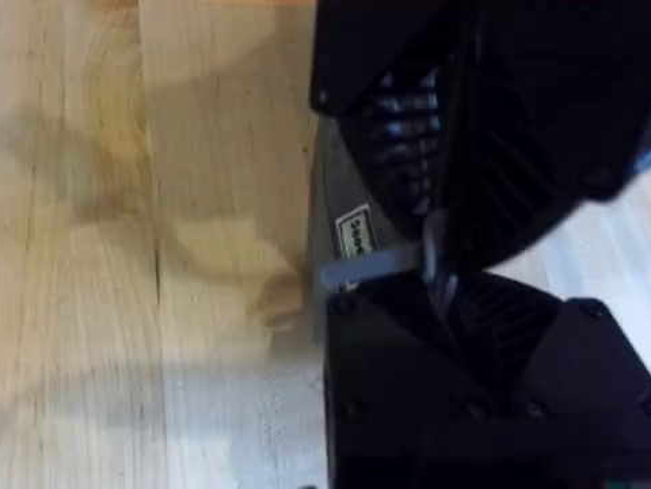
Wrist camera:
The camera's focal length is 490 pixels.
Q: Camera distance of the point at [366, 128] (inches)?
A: 5.3 inches.
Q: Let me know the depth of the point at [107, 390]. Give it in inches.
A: 9.5 inches.
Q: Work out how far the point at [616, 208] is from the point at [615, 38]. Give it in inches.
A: 11.4 inches.
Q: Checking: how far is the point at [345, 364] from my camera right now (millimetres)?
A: 121 millimetres.
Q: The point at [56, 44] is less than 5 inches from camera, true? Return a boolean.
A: False
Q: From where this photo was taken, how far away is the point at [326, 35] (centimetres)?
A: 12.0 centimetres.
